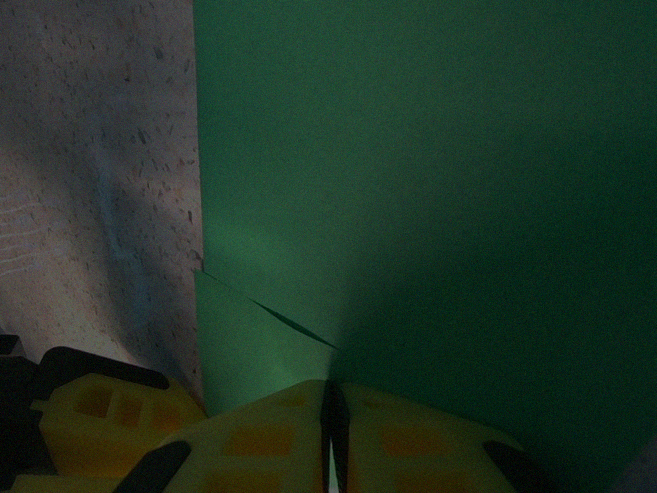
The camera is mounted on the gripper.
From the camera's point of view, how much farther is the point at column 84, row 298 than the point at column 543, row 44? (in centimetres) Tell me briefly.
Just about 15.4 cm.
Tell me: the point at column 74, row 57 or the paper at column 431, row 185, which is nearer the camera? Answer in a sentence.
The paper at column 431, row 185 sits closer.
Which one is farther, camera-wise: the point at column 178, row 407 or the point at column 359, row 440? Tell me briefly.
The point at column 178, row 407, by depth.
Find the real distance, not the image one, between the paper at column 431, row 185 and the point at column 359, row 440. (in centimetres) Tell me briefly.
About 4.2 cm.
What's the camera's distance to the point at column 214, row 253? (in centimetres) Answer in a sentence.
Its depth is about 11.1 cm.
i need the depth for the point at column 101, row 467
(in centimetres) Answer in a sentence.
Its depth is about 12.5 cm.
